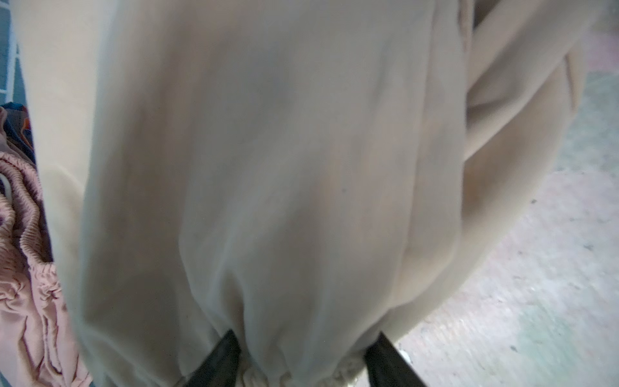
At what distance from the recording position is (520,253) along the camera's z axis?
9.0 centimetres

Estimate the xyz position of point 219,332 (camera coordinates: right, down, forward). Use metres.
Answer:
(-0.036, 0.050, 0.095)

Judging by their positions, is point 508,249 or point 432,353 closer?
point 508,249

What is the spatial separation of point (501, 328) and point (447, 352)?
0.03 m

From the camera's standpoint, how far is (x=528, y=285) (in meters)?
0.09

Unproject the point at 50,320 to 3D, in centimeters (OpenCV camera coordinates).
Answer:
(-25.4, 10.3, 21.8)

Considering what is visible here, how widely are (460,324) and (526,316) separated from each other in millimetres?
25

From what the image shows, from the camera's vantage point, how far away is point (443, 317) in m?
0.11

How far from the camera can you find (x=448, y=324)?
0.11 m

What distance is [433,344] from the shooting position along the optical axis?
0.363 feet

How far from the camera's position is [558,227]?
0.08m

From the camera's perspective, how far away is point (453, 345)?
0.11m

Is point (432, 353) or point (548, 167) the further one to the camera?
point (432, 353)

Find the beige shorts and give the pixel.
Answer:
(267, 167)

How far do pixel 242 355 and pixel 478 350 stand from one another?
0.11 meters

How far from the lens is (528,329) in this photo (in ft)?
0.30

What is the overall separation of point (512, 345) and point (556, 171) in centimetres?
7.1
